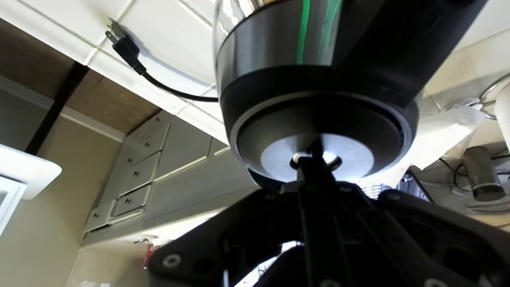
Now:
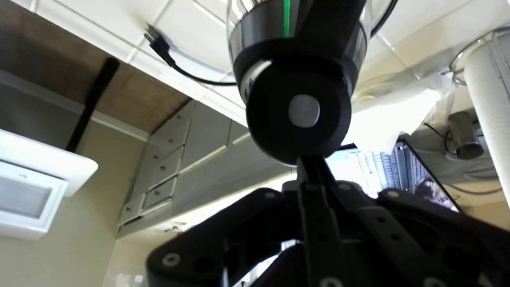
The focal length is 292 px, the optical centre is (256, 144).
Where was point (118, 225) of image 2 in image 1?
[83, 232]
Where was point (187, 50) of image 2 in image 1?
[162, 55]
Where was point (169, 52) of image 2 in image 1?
[139, 56]
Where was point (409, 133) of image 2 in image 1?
[421, 167]
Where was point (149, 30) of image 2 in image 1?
[112, 27]
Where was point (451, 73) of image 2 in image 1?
[480, 105]
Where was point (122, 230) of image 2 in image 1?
[87, 237]
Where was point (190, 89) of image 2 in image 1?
[165, 102]
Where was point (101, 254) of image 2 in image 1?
[63, 264]
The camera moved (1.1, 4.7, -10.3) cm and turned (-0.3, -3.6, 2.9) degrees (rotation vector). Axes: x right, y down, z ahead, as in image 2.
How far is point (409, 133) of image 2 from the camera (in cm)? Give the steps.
Same point in image 1: (421, 167)
Lens distortion: small
Corrected for the turn = (421, 167) rotated by (0.3, 3.6, -2.9) degrees = (447, 157)
Disparity in x = 447 - 409 = 38 px
Pixels from centre = 447 - 256 = 191 px
Depth = (focal length * move right - pixels from centre * move ahead) / disparity = (292 * 1.1 - 191 * (-10.3)) / 38 = (321.2 - (-1967.3)) / 38 = 2288.5 / 38 = 60.2 cm
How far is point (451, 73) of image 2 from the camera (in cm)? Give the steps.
Same point in image 1: (480, 105)
Lens distortion: small
Corrected for the turn = (480, 105) rotated by (0.3, 3.6, -2.9) degrees = (508, 89)
Disparity in x = 508 - 451 = 57 px
Pixels from centre = 508 - 256 = 252 px
Depth = (focal length * move right - pixels from centre * move ahead) / disparity = (292 * 1.1 - 252 * (-10.3)) / 57 = (321.2 - (-2595.6)) / 57 = 2916.8 / 57 = 51.2 cm
